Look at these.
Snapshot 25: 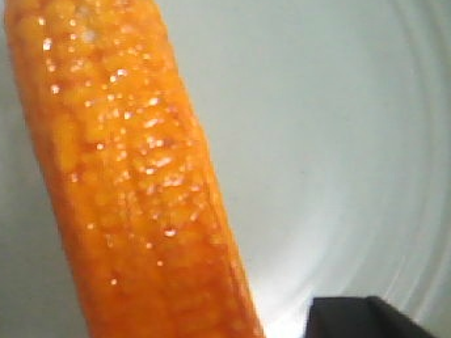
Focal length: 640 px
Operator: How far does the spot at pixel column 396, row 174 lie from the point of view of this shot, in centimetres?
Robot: 18 cm
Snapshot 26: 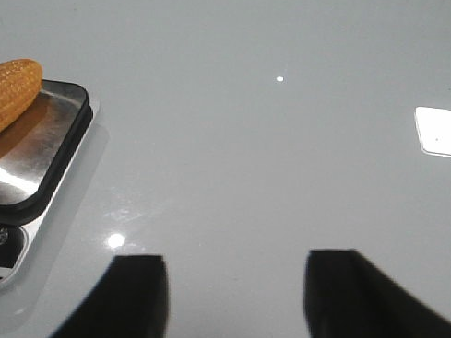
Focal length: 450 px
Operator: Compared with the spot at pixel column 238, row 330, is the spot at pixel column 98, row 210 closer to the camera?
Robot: no
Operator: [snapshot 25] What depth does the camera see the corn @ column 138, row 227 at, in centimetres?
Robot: 12 cm
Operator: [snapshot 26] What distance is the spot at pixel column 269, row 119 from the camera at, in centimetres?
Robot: 45 cm
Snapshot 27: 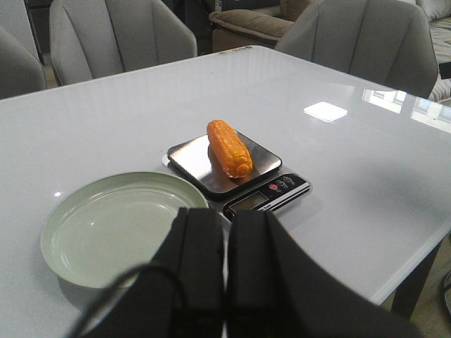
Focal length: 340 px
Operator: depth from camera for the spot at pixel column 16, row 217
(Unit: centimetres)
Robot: 46 cm
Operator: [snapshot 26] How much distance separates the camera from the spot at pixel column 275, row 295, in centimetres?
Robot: 33 cm
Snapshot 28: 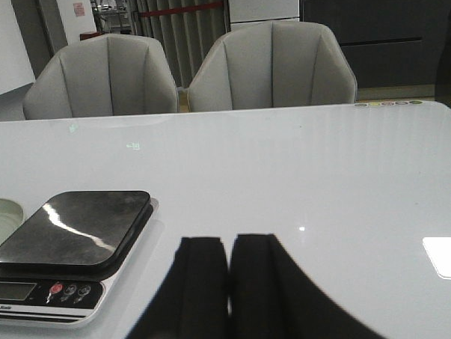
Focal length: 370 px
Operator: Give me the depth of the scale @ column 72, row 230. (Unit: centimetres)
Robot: 41 cm
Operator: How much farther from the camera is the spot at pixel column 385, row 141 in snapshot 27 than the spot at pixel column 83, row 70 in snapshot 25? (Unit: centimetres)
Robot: 52 cm
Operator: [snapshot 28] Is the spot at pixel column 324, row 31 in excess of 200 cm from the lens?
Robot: no
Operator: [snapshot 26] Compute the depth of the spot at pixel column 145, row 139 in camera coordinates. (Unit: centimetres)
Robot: 42 cm
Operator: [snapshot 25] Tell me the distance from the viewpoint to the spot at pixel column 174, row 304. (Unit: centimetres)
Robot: 12 cm
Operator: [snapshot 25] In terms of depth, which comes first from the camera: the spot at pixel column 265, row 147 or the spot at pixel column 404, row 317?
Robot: the spot at pixel column 404, row 317
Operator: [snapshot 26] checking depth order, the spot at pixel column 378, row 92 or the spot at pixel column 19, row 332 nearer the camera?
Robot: the spot at pixel column 19, row 332
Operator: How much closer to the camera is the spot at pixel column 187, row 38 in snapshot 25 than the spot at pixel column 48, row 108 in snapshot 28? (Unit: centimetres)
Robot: 96 cm
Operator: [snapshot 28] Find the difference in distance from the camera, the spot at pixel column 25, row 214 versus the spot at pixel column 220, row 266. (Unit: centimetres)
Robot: 36 cm
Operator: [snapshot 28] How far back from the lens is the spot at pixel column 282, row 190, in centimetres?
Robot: 51 cm
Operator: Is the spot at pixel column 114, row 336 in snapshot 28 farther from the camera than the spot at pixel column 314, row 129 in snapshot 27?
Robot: no
